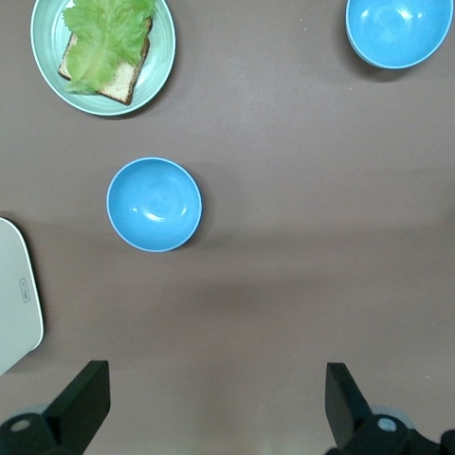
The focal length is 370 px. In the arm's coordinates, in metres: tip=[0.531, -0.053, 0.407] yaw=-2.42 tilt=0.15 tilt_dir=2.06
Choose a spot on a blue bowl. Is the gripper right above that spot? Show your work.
Blue bowl: pixel (154, 201)
Spot straight below the gripper: (245, 210)
Error right in the image: about -0.136 m
Error up in the image: about 0.016 m
Image right, in the arm's axes = (cos(yaw), sin(yaw)) = (cos(-2.42), sin(-2.42)) = (-0.751, -0.661)
Image up, in the arm's axes = (-sin(yaw), cos(yaw)) = (0.661, -0.751)
Move = error right * image right + error up * image up = -0.136 * (-0.751, -0.661) + 0.016 * (0.661, -0.751) = (0.113, 0.078) m
New position = tip + move = (0.531, -0.053) + (0.113, 0.078) = (0.644, 0.025) m
Distance to move = sqrt(0.113^2 + 0.078^2) = 0.137 m
Lined up (within 0.02 m)? 0.137 >= 0.02, so no
